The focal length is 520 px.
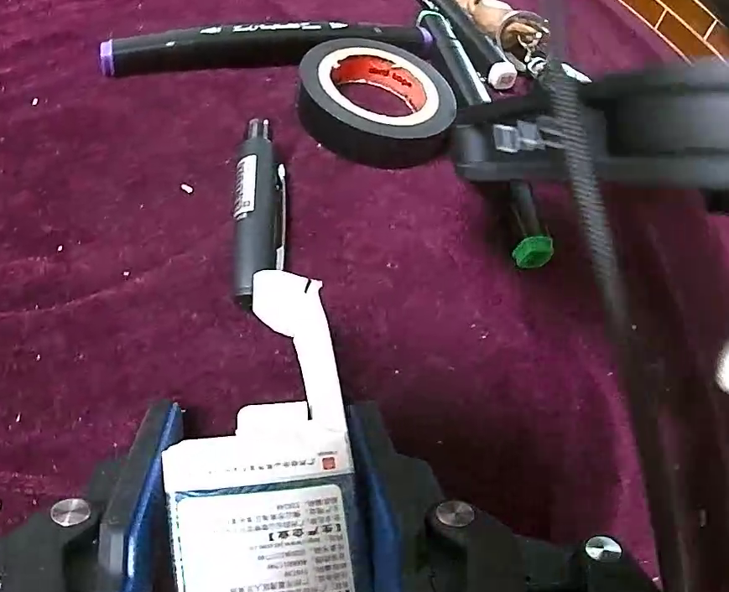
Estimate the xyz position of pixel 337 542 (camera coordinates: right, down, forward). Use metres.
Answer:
(-0.003, 0.043, 0.083)

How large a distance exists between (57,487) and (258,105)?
0.149 metres

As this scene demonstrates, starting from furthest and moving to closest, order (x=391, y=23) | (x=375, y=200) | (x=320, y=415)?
(x=391, y=23) > (x=375, y=200) > (x=320, y=415)

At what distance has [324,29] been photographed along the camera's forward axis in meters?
0.197

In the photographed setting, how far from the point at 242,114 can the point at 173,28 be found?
7.0 centimetres

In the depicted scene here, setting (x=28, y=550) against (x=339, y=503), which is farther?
(x=339, y=503)

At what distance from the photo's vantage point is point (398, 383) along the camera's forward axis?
0.141 meters

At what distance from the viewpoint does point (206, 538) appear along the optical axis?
0.248 feet

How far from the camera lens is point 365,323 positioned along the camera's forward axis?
14.7 cm

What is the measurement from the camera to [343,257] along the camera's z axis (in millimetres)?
157

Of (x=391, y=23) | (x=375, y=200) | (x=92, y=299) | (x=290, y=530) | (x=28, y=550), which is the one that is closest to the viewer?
(x=28, y=550)

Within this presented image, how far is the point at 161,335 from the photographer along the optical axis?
13.0 centimetres

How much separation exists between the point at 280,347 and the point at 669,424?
0.458ft

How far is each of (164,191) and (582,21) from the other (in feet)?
1.043

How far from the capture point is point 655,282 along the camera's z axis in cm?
19.0

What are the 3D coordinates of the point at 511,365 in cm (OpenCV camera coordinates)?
(4.6, 2.1, 15.3)

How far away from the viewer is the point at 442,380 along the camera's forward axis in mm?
145

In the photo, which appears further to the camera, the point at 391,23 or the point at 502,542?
the point at 391,23

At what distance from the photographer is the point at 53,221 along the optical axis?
0.451 feet

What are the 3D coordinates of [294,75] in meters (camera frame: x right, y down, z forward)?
(-0.026, -0.091, 0.197)

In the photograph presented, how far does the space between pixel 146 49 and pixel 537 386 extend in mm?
188

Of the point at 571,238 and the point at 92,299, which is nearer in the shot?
the point at 92,299

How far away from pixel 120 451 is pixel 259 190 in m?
0.084
